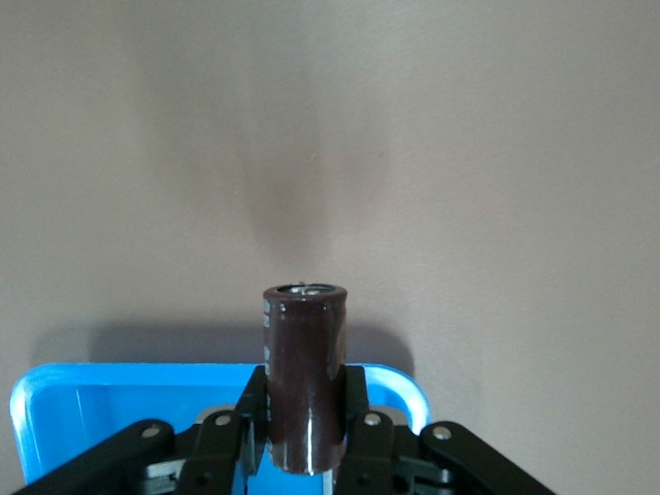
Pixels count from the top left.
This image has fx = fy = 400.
<question>Figure out whether the point at <400, 471> or the point at <35, 474> is nearer the camera.</question>
<answer>the point at <400, 471></answer>
<question>At what distance from the camera does the point at <48, 460> appear?</question>
<answer>10.4 inches</answer>
<question>Is it more than 20 inches from the camera to the point at <385, 318>? True or false?</question>
<answer>false</answer>
